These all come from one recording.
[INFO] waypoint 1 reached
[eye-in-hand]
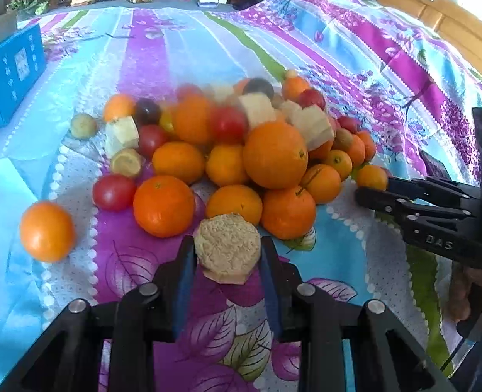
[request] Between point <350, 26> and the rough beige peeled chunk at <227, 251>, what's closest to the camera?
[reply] rough beige peeled chunk at <227, 251>
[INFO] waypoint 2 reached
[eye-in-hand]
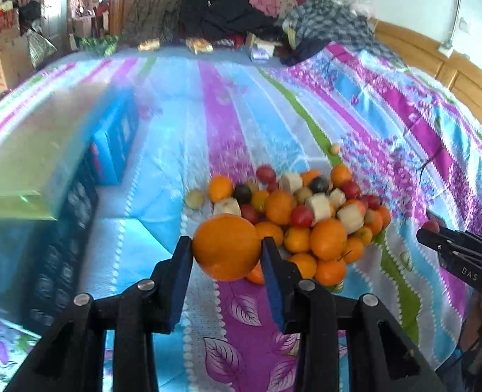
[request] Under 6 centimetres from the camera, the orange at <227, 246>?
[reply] Nope
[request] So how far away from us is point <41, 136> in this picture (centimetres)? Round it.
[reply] 14
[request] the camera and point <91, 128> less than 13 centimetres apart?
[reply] Nope
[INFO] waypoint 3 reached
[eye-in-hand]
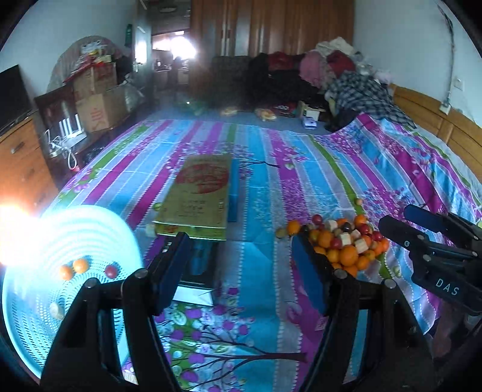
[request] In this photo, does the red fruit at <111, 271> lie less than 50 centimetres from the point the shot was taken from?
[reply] Yep
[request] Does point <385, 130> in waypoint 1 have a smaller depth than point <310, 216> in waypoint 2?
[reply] Nope
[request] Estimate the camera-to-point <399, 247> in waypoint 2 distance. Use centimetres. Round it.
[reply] 29
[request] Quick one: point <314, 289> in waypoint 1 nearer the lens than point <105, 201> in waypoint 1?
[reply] Yep
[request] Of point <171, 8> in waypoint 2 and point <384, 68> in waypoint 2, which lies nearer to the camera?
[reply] point <384, 68> in waypoint 2
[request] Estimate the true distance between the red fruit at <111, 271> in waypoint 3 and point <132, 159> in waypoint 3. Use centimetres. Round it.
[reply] 49
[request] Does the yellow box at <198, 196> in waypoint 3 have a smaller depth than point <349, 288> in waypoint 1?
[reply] Nope
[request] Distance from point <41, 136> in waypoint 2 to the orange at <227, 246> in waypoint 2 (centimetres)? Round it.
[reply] 20
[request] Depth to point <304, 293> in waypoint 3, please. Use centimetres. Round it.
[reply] 30
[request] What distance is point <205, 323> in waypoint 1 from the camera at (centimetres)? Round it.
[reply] 12
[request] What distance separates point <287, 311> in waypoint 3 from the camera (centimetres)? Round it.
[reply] 27
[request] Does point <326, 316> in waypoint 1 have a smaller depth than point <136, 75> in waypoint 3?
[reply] Yep
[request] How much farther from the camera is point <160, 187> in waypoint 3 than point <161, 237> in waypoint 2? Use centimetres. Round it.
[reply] 29
